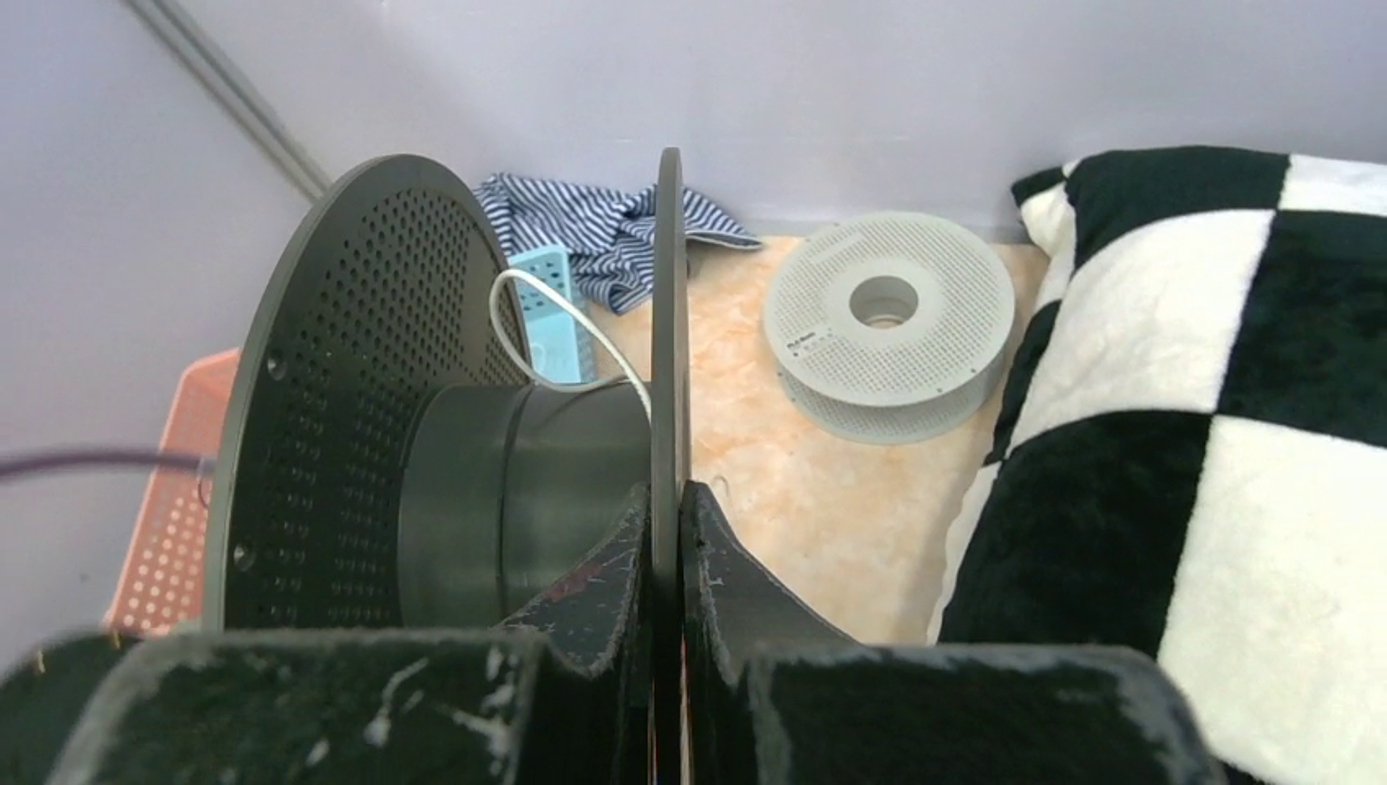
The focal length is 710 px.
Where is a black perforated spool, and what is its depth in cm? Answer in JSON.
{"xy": [368, 331], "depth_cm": 14.2}
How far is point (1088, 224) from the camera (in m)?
0.519
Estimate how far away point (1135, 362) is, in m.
0.382
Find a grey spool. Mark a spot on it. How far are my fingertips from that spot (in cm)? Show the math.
Where the fingertips would meet: pixel (675, 495), depth ≈ 14.9 cm
Grey spool: pixel (888, 311), depth ≈ 59.7 cm
Forward = object depth - fingertip depth = 59.7 - 14.9 = 44.8 cm
Right of the fingertips ≈ 16.8 cm
Down from the fingertips ≈ -9.3 cm
Total distance = √(forward² + right² + down²) = √(44.8² + 16.8² + (-9.3)²) = 48.7 cm
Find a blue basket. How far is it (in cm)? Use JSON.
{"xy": [574, 367], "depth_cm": 70.0}
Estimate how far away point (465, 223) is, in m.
0.188
